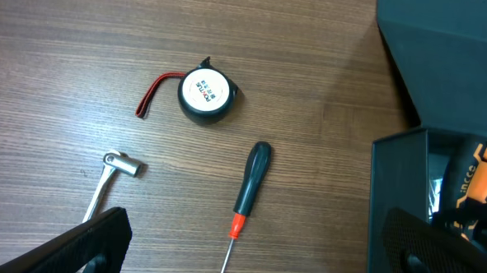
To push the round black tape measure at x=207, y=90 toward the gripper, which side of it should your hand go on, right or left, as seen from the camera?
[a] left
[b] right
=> [a] left
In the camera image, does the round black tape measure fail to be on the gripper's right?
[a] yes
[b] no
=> [a] yes
